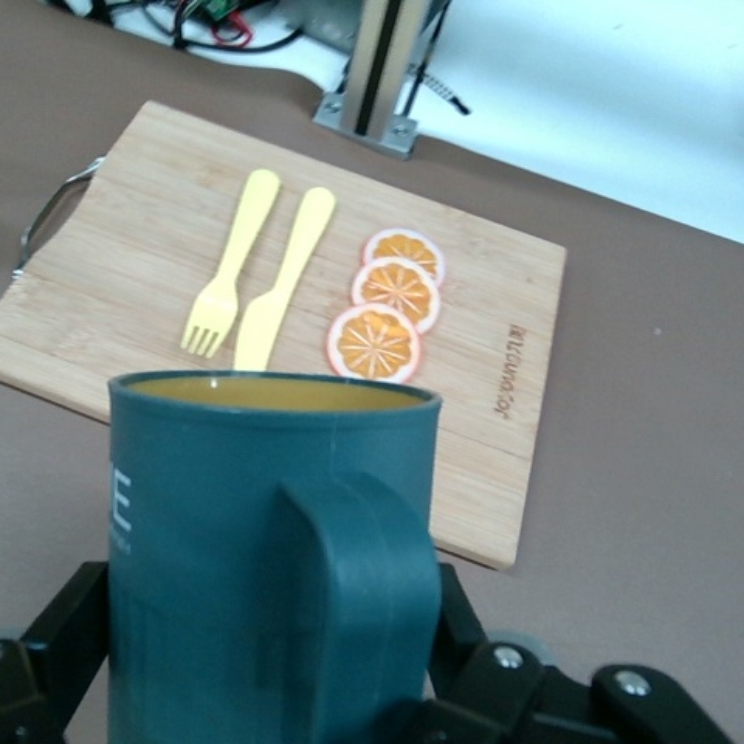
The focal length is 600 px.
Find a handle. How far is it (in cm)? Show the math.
Pixel: (380, 589)
Opposite edges: (323, 614), (438, 602)
Span in the image = sqrt((438 - 323)^2 + (614 - 602)^2) = 116 px
Real span ≈ 1.9 cm
Depth = focal length * real span / span in the image = 600 * 1.9 / 116 = 9.8 cm
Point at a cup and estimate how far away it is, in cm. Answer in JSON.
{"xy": [276, 582], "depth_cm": 10.4}
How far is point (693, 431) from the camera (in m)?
0.395
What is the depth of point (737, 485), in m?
0.380
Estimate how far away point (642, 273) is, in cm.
45.4
